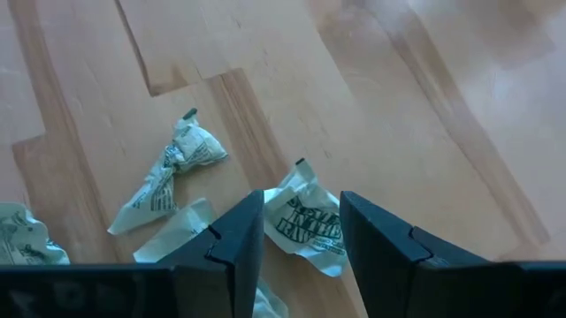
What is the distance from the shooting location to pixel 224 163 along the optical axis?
0.403 ft

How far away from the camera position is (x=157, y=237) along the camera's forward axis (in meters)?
0.11

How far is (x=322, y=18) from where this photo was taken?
0.15 meters

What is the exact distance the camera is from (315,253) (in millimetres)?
110

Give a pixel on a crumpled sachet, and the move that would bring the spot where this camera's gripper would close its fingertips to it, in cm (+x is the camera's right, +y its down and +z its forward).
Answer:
(304, 220), offset (-0.1, 0.6, 0.5)

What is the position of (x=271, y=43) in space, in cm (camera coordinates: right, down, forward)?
(-0.4, -5.6, 14.2)

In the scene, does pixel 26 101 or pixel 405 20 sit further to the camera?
pixel 405 20

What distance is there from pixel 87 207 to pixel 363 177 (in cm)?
11.4

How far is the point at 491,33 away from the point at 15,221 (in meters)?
0.24

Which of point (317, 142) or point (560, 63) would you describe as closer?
point (317, 142)

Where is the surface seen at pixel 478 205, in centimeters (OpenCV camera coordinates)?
(9.1, 2.2, 13.2)

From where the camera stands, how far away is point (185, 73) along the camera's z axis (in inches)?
5.18

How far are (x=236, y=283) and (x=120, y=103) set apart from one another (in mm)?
101

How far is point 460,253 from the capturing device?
0.210 feet

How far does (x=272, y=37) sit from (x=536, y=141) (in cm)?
14.4

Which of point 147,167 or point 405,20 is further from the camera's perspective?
point 405,20

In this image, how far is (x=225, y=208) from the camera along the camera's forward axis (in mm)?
118

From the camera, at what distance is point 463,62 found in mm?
153
